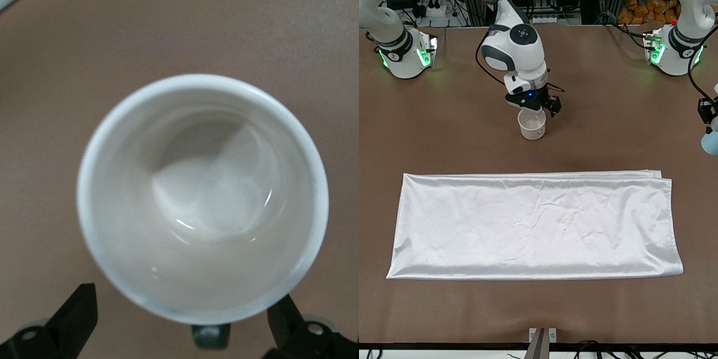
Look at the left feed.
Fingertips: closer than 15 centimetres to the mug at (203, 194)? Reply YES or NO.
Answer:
YES
